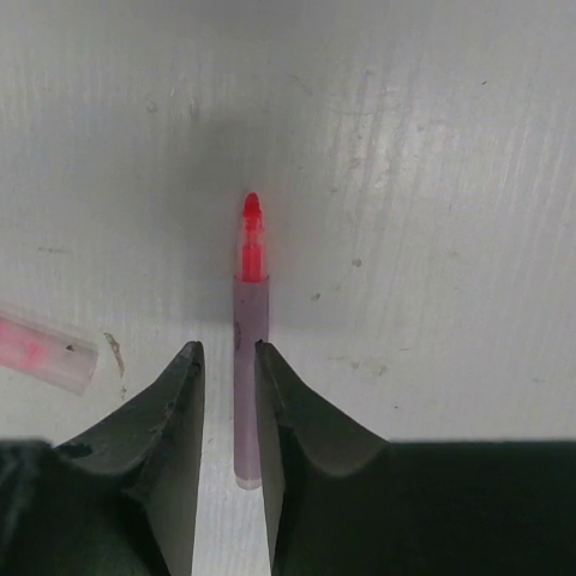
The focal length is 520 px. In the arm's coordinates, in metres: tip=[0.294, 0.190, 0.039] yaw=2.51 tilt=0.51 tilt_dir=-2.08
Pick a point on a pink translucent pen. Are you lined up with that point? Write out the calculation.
Pink translucent pen: pixel (253, 279)
Where the gripper would land: (235, 324)
Error right in the image ≈ 0.006 m
Error up in the image ≈ 0.017 m
Image right, in the arm's axes = (cos(yaw), sin(yaw)) = (cos(2.51), sin(2.51)) = (-0.807, 0.590)
Image up, in the arm's axes = (-sin(yaw), cos(yaw)) = (-0.590, -0.807)
Move = error right · image right + error up · image up = 0.006 · (-0.807, 0.590) + 0.017 · (-0.590, -0.807) = (-0.015, -0.010) m
Target = tip + move = (0.294, 0.190) + (-0.015, -0.010) = (0.279, 0.180) m
Length of the move = √((-0.015)² + (-0.010)²) = 0.018 m
Lined up (within 0.02 m)? 0.018 < 0.02, so yes
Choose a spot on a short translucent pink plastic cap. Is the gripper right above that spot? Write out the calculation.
Short translucent pink plastic cap: pixel (41, 353)
Where the gripper would land: (235, 324)
Error right in the image ≈ -0.064 m
Error up in the image ≈ -0.009 m
Image right, in the arm's axes = (cos(yaw), sin(yaw)) = (cos(2.51), sin(2.51)) = (-0.807, 0.590)
Image up, in the arm's axes = (-sin(yaw), cos(yaw)) = (-0.590, -0.807)
Move = error right · image right + error up · image up = -0.064 · (-0.807, 0.590) + (-0.009) · (-0.590, -0.807) = (0.057, -0.030) m
Target = tip + move = (0.294, 0.190) + (0.057, -0.030) = (0.351, 0.160) m
Length of the move = √(0.057² + (-0.030)²) = 0.064 m
Lined up (within 0.02 m)? 0.064 ≥ 0.02, so no
